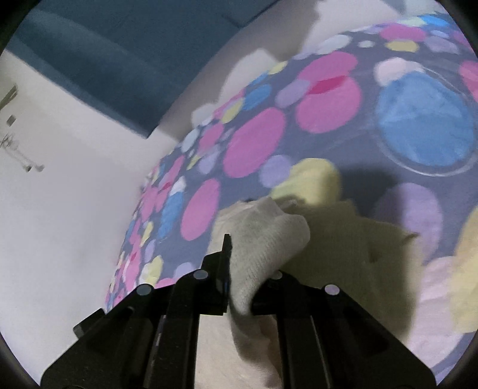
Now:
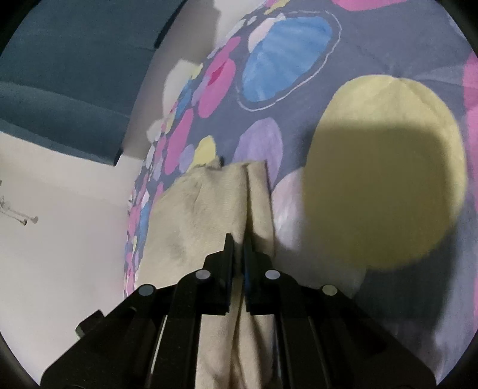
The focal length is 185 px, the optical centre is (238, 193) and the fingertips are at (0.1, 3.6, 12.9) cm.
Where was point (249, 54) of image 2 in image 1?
[381, 88]
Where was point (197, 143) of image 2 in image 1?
[298, 159]
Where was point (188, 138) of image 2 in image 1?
[278, 146]
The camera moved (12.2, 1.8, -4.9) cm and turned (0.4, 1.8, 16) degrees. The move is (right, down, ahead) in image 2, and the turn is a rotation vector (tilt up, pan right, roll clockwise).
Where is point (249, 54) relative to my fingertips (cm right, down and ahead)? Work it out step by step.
In image 1: (381, 88)
Lens distortion: too large to triangulate
Estimated depth ≈ 20.9 cm
Right of the camera ≈ 1.6 cm
Down from the camera ≈ -19.7 cm
From the fingertips = (right, down, depth) - fingertips = (1.6, -19.7, 20.9) - (0.1, 3.6, 12.9) = (1.5, -23.3, 8.0) cm
Between the fingers? no
